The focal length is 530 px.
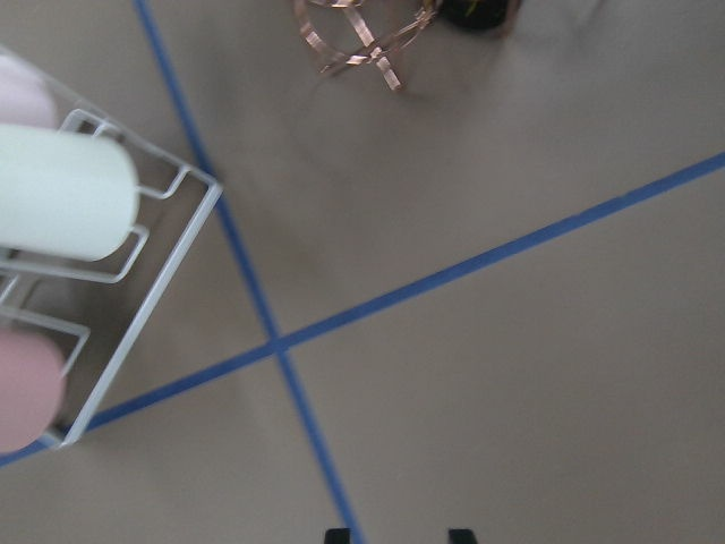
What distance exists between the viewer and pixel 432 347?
0.372 m

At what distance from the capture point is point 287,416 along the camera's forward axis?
378 mm

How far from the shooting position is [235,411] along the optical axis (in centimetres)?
38.2

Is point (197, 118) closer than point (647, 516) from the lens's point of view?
No

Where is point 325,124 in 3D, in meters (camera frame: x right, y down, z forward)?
(-0.029, -0.115, 0.402)

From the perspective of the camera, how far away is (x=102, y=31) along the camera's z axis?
0.434 m

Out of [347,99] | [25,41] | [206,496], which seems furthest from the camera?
[25,41]

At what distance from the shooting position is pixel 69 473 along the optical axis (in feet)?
1.281

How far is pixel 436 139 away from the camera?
0.391 meters

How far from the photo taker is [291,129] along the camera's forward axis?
15.92 inches

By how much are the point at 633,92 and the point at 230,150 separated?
11.85 inches

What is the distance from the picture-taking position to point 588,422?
355mm

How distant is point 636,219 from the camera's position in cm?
36.8

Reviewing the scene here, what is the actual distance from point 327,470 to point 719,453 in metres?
0.261

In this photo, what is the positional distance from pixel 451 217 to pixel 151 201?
9.07 inches

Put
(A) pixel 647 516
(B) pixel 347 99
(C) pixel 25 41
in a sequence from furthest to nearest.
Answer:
(C) pixel 25 41 > (B) pixel 347 99 > (A) pixel 647 516

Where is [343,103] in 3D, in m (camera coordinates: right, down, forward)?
(-0.015, -0.131, 0.402)

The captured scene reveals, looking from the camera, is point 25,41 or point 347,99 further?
point 25,41

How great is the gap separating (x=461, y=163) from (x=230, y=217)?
178mm

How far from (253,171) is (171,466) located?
0.226 meters

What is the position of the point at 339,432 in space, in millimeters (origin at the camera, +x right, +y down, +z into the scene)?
(-17, 111, 372)

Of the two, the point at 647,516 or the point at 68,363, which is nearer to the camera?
the point at 647,516

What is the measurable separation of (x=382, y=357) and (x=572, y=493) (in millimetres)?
155
